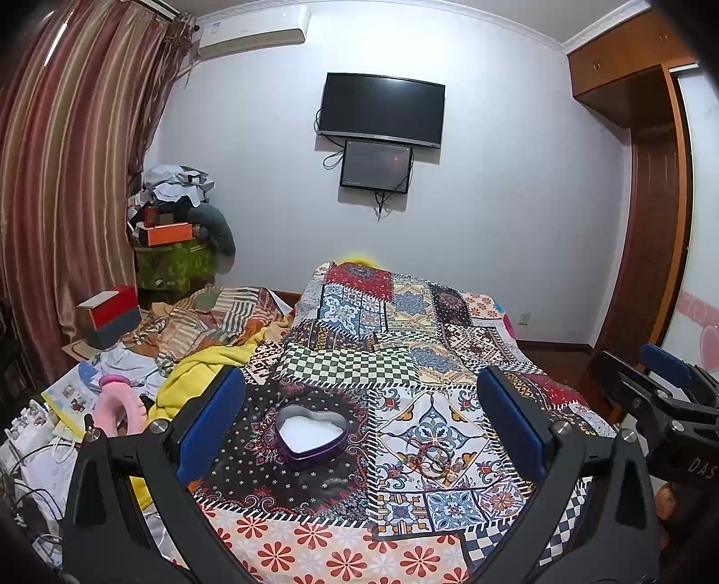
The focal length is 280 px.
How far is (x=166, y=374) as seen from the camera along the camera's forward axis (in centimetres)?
58.4

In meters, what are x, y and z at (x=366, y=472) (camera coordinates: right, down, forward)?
(0.008, 0.235, 0.299)

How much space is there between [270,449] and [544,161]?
6.871 feet

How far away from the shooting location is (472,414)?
0.413 metres

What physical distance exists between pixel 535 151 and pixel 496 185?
43.3cm

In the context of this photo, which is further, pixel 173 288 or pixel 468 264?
pixel 468 264

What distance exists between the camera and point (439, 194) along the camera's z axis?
157.6 centimetres

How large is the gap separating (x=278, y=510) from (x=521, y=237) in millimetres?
1914

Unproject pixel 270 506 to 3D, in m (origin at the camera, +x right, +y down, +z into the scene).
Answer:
(-0.106, 0.254, 0.237)

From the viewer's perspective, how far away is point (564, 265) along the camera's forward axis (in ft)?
5.394

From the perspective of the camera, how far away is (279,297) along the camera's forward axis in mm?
1187

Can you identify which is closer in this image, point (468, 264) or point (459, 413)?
point (459, 413)

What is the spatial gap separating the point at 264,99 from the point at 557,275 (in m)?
2.415

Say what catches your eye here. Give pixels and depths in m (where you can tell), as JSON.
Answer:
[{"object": "red box", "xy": [110, 311]}, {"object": "patchwork bedspread", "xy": [404, 359], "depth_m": 0.541}, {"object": "purple heart-shaped tin", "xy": [312, 437], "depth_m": 0.324}, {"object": "yellow blanket", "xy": [197, 373], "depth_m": 0.477}, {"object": "wardrobe", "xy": [651, 202]}]

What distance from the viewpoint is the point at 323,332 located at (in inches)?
28.62

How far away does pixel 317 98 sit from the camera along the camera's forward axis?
1.424 m

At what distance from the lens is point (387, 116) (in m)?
1.388

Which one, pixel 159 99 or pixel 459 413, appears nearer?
pixel 459 413
